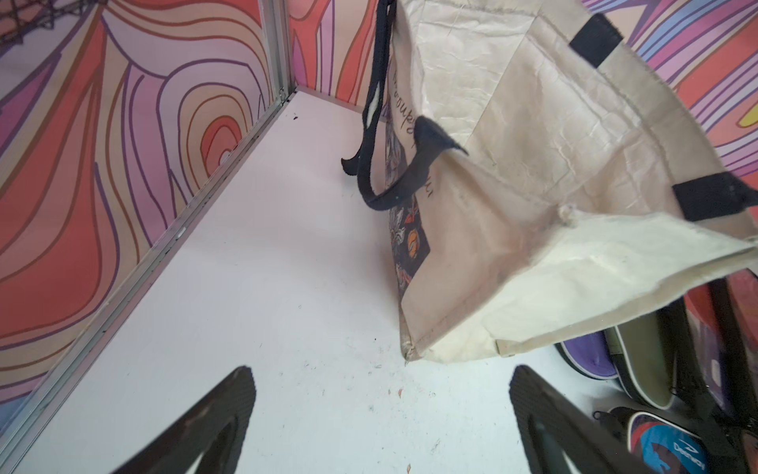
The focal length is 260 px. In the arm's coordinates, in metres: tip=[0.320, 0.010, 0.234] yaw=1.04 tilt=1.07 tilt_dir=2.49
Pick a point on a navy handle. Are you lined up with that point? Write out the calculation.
Navy handle: pixel (435, 138)
Going straight down, the gripper lands at: (333, 408)
Error right in the picture ≈ 0.031 m
Error up in the picture ≈ 0.120 m
Picture right, in the arm's axes = (cos(yaw), sin(yaw)) = (cos(1.04), sin(1.04)) = (0.506, 0.862)
Picture up, in the arm's axes = (-sin(yaw), cos(yaw)) = (-0.862, 0.506)
Move = error right × picture right + error up × picture up = 0.031 × (0.506, 0.862) + 0.120 × (-0.862, 0.506) = (-0.088, 0.087) m
New position = tip + move = (0.320, 0.010) + (-0.088, 0.087) = (0.232, 0.097) m
Length of the move = √((-0.088)² + 0.087²) = 0.124 m
Lined up (within 0.02 m)? 0.124 ≥ 0.02, so no
